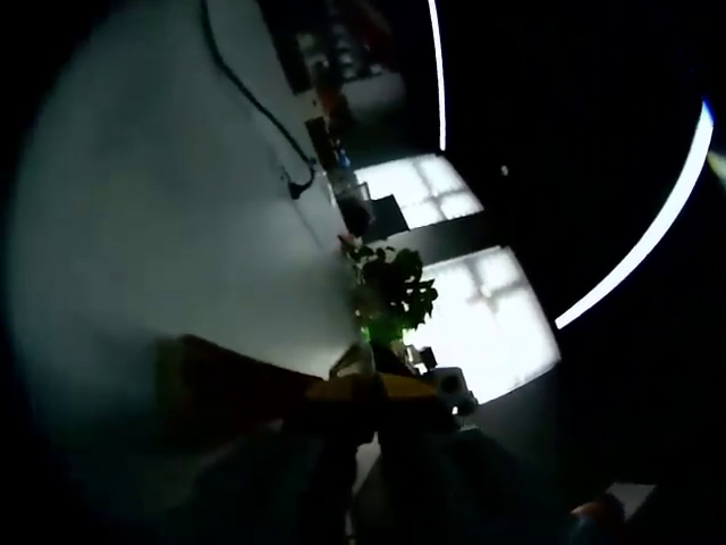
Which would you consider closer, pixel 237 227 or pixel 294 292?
pixel 237 227

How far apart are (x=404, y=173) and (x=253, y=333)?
397.7 cm

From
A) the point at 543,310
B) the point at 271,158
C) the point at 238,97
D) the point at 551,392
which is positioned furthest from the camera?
the point at 543,310

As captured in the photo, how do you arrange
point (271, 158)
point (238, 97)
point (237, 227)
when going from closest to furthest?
point (237, 227)
point (238, 97)
point (271, 158)

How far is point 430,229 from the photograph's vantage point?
10.041 ft

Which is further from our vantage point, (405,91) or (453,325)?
(405,91)

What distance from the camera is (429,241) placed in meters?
2.974

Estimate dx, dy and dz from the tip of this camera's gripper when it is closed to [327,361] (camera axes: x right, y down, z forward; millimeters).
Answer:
(-75, 119, 280)

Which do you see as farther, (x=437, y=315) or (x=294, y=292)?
(x=437, y=315)

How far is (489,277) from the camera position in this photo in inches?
102.04

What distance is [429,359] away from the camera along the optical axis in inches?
60.23

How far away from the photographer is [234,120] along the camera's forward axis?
0.240 meters

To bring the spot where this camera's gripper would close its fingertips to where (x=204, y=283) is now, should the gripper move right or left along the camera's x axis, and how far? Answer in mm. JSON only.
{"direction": "left", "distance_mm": 129}

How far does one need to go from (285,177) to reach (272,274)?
0.246 metres

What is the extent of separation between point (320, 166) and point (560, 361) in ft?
9.716

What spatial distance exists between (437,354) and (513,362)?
868 mm

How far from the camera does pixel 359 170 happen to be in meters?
3.981

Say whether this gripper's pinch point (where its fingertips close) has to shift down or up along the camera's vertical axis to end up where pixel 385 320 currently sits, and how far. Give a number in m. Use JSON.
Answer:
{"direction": "down", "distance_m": 0.165}

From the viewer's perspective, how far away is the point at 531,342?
2.102 metres

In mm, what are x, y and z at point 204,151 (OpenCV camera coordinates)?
(-165, -117, 173)

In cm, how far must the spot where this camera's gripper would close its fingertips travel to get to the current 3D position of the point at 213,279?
14.2

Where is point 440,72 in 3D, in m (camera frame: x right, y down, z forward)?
(1.008, -2.798, 2.414)

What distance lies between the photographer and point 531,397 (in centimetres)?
179.4

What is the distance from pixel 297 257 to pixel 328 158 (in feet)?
9.195

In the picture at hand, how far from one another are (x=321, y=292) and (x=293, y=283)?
0.514 ft

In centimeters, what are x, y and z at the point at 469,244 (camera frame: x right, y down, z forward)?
(126.8, -30.2, 285.2)

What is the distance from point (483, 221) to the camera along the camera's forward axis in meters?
2.982
